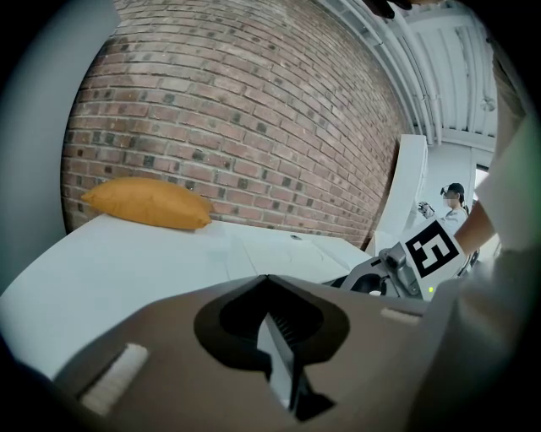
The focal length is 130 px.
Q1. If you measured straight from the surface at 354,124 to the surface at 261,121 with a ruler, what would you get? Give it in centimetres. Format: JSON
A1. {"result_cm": 64.2}

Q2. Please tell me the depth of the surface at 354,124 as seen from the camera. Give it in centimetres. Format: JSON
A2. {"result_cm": 62.4}

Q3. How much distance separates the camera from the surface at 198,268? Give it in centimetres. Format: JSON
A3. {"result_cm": 23.5}

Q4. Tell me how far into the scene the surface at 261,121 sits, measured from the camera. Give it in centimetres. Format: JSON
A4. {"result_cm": 43.8}

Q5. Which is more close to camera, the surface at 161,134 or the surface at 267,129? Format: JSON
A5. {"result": "surface at 161,134"}

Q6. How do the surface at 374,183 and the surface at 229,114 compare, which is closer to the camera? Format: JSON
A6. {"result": "surface at 229,114"}

